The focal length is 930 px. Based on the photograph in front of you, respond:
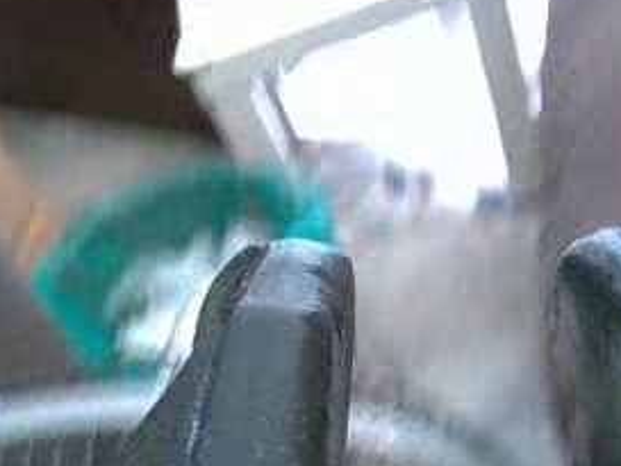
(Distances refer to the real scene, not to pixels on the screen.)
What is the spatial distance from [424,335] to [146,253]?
1.027 ft

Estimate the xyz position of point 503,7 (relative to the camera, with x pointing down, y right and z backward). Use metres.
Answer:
(-0.229, 0.197, -0.921)

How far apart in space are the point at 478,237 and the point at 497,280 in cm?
7.4

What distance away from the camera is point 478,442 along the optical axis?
1.164ft

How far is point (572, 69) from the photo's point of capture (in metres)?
0.394

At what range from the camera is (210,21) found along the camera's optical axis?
97.9cm

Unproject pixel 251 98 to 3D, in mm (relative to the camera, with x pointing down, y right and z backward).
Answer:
(-139, -59, -968)

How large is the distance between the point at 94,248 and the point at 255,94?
22.8 cm

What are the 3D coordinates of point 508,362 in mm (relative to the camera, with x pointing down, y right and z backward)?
(137, 210, -966)

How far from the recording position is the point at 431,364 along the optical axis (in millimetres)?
994

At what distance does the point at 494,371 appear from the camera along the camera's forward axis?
3.158ft

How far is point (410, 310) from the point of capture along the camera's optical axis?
1.056 m

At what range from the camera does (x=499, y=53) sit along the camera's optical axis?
37.76 inches

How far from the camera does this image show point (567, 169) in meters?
0.356

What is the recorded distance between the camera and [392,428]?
1.139 feet

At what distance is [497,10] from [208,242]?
0.375 m
